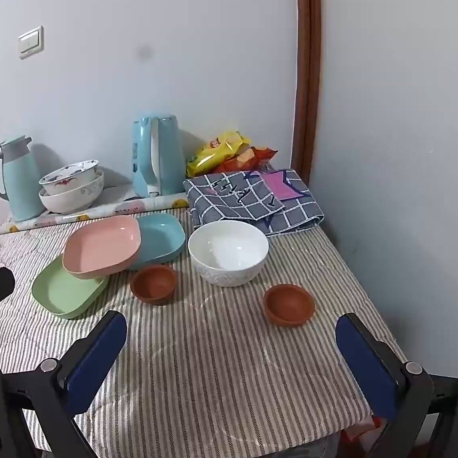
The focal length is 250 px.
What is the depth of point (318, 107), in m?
0.607
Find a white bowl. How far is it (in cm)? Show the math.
Pixel: (227, 250)
Endpoints: (189, 253), (267, 253)
Apparent size = 267 - 189 = 78 px
Actual size ≈ 11.7 cm
Distance = focal length * actual size / apparent size = 250 * 11.7 / 78 = 37.5 cm
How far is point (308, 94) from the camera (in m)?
0.600
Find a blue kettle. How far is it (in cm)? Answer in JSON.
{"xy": [158, 157], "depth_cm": 52.4}
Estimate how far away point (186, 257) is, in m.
0.431
